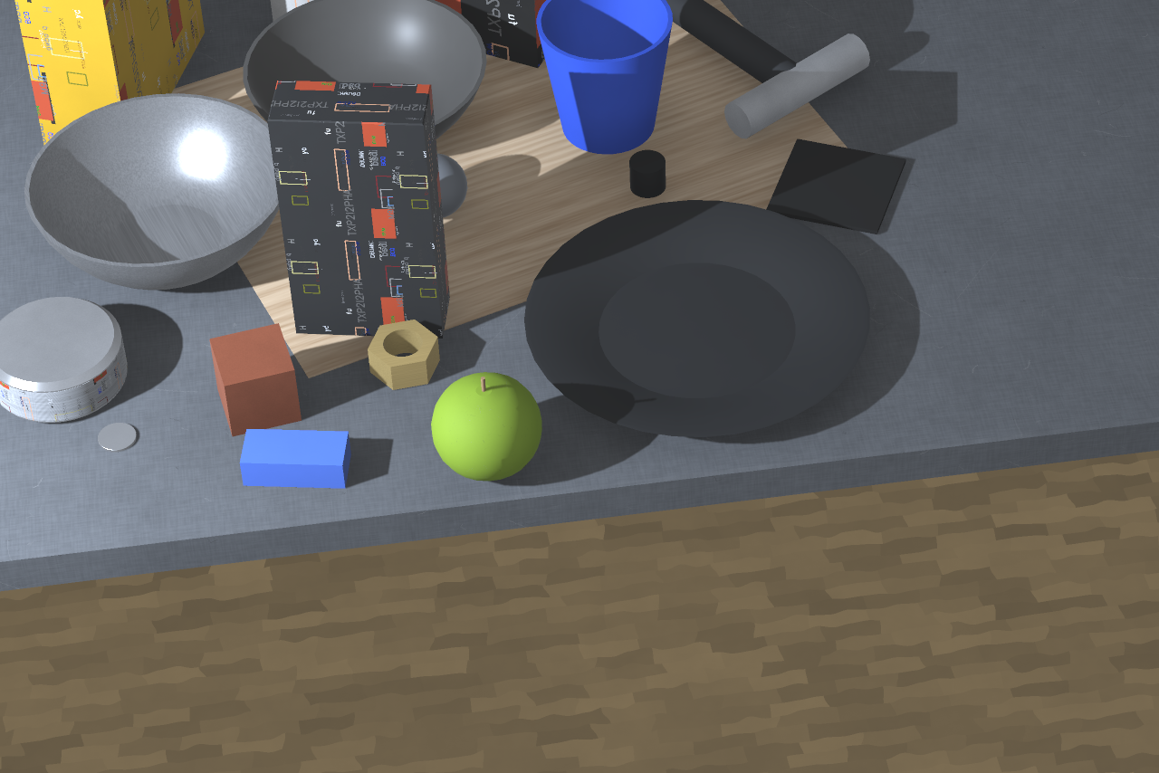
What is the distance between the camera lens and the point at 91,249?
203.5cm

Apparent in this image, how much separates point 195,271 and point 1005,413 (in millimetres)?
513

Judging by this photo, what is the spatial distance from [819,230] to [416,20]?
0.329 meters

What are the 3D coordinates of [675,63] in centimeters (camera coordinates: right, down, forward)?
(6.7, -22.4, 216.5)

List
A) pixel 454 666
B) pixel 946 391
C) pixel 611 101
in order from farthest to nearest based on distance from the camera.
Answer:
pixel 454 666 > pixel 611 101 > pixel 946 391

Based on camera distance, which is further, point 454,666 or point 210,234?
point 454,666

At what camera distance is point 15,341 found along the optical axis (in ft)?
6.359

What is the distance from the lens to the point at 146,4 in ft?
6.846

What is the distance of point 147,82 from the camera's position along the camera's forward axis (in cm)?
211.1

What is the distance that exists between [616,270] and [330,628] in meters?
0.897

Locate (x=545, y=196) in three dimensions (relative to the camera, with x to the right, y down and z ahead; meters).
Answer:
(-0.022, -0.126, 2.070)

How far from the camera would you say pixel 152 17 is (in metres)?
2.102

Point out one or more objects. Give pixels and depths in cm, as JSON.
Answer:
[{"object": "nut", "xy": [400, 343], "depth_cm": 196.2}, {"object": "cube", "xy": [255, 379], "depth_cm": 189.5}]

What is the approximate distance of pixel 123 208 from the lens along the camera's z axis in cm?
206.8

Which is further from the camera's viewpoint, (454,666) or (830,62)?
(454,666)

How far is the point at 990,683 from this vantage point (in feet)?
8.998

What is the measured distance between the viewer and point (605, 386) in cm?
192.6

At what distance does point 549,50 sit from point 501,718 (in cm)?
85.9
